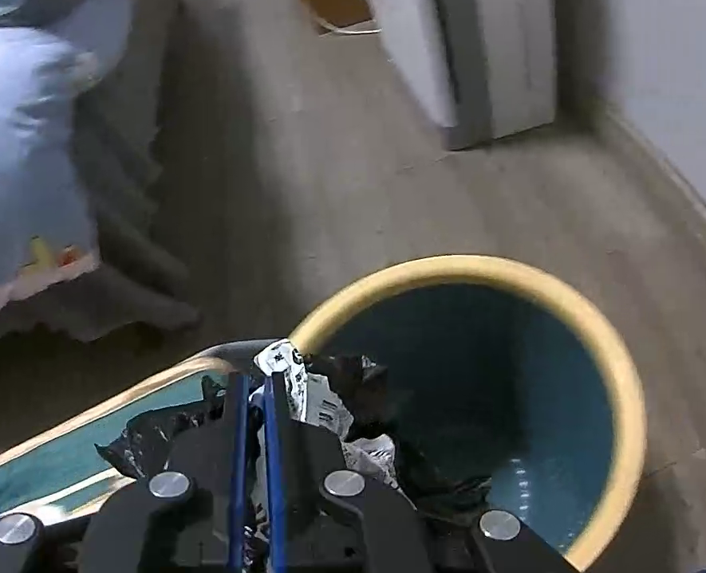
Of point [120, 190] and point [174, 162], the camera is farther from point [174, 162].
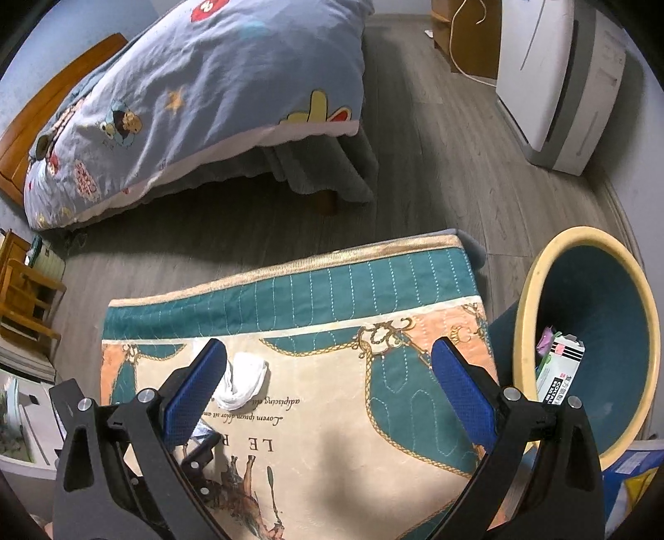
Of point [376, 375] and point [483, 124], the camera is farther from point [483, 124].
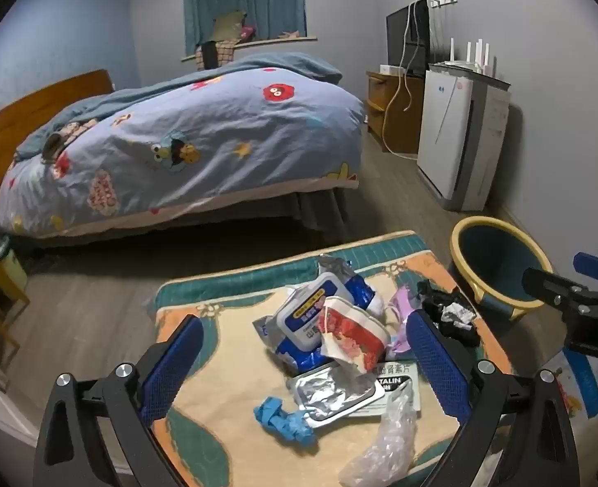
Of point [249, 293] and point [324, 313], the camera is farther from point [249, 293].
